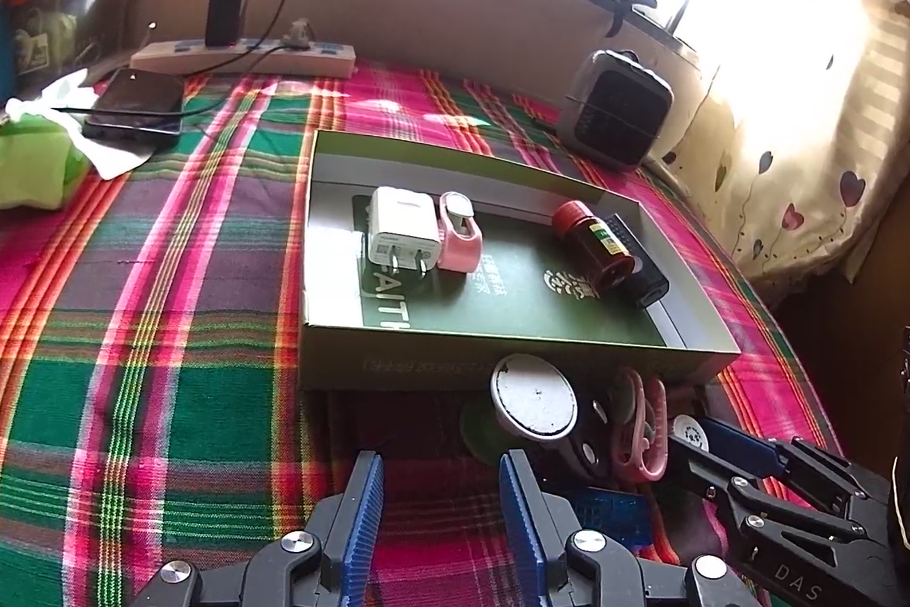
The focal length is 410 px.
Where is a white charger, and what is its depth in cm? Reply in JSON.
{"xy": [404, 228], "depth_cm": 18.6}
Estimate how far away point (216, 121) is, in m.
0.244
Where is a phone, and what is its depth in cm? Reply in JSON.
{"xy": [131, 89], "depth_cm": 21.0}
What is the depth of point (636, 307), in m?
0.244
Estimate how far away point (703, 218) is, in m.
0.554
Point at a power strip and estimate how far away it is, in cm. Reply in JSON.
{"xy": [188, 56], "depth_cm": 28.1}
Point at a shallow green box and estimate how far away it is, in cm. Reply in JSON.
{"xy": [373, 331], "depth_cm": 12.5}
